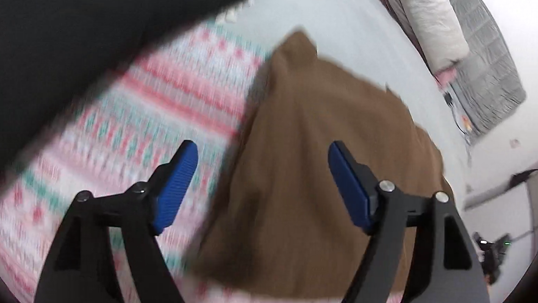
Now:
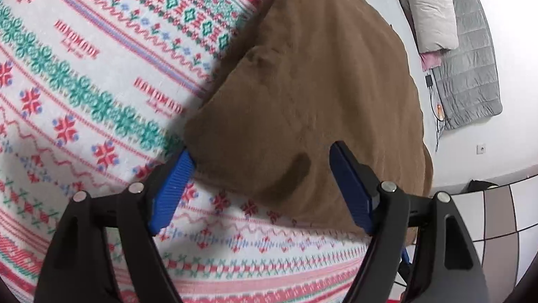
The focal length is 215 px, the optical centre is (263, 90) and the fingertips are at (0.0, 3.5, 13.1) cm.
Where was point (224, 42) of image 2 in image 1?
[212, 191]
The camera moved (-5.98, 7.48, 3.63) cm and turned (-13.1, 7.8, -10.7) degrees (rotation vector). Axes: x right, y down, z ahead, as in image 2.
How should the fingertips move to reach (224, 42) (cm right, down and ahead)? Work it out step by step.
Match in image 1: (212, 191)
Lens distortion: too large to triangulate
Estimated depth ≈ 16.7 cm
Right of the camera = (x - centre x) · depth / focal length = (224 - 263) · 16.7 / 215 = -3.0 cm
Down from the camera = (y - centre y) · depth / focal length = (42 - 90) · 16.7 / 215 = -3.7 cm
From the fingertips = (right, down, depth) - fingertips = (-3.0, -3.7, 16.7) - (0.0, 3.5, 13.1) = (-3.0, -7.2, 3.6) cm
Between the fingers? no
